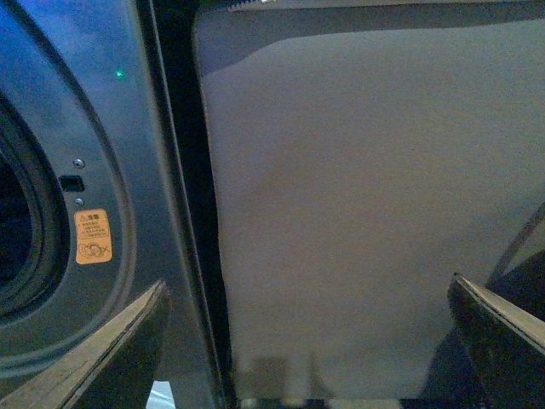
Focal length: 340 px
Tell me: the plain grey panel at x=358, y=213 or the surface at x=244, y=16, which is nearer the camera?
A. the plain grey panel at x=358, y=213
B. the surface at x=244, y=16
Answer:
B.
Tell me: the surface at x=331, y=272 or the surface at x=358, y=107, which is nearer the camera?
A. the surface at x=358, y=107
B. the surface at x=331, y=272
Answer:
A.
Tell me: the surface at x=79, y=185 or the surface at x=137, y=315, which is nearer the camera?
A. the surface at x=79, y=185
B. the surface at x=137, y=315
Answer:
B.
